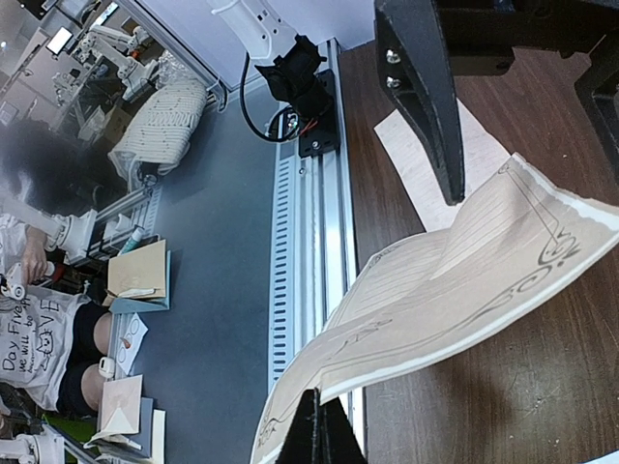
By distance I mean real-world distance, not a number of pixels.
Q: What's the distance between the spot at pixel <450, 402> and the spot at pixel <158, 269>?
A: The real-world distance between the spot at pixel <450, 402> and the spot at pixel <158, 269> is approximately 52.2 cm.
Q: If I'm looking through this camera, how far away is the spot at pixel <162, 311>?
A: Relative to the camera, the spot at pixel <162, 311> sits at a depth of 54.4 cm.
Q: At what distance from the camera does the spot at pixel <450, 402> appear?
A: From where the picture was taken, the spot at pixel <450, 402> is about 28.4 cm away.
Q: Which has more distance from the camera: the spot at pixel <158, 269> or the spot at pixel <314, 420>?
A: In terms of distance to the camera, between the spot at pixel <314, 420> and the spot at pixel <158, 269> the larger belongs to the spot at pixel <158, 269>.
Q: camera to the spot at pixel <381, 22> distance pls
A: Relative to the camera, the spot at pixel <381, 22> sits at a depth of 10.3 cm.
